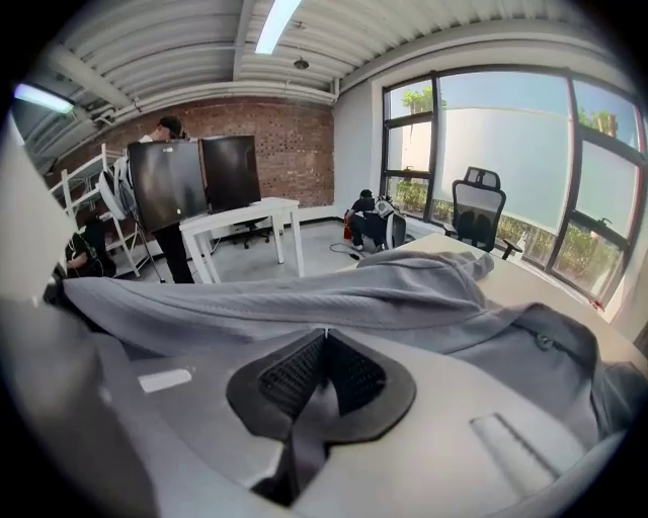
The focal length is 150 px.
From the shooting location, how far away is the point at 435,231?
1.665 m

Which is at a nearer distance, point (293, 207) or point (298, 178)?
point (293, 207)

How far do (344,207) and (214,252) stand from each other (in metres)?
2.534

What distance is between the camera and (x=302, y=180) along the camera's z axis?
110.82 inches

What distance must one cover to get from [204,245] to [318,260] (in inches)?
47.45

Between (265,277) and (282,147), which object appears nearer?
(265,277)

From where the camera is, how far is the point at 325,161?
2869 mm

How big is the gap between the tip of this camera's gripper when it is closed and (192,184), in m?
1.055

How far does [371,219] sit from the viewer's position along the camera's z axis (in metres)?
1.681

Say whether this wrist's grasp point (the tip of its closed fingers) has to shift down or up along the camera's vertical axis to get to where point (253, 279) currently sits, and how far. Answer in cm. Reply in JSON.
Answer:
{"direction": "down", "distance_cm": 21.4}

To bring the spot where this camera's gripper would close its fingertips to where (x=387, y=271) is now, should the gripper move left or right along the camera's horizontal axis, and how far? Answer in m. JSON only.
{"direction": "right", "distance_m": 0.089}

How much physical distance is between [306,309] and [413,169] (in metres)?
2.556

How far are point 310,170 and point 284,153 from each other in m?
0.609

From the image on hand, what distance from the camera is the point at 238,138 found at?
0.747 metres

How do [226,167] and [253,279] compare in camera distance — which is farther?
[253,279]

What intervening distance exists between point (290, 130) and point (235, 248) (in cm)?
230.3

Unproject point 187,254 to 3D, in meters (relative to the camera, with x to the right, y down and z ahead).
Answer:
(-2.227, 0.009, 1.927)

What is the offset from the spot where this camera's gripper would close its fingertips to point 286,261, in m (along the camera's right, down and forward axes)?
(-0.497, 0.039, 1.695)

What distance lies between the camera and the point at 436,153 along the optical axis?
151.1cm

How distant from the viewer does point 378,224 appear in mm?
1643

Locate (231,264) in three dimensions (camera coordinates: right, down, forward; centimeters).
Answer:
(-121.4, 13.4, 173.3)

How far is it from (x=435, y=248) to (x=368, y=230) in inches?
56.94

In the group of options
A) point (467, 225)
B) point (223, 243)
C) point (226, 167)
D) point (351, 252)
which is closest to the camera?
point (226, 167)

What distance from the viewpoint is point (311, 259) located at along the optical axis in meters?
1.837

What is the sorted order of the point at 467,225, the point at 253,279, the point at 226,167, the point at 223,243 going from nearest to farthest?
1. the point at 226,167
2. the point at 467,225
3. the point at 253,279
4. the point at 223,243

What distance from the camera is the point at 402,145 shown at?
1.914 m

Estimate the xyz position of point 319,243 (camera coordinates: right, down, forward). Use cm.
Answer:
(-12.5, -16.0, 227.4)
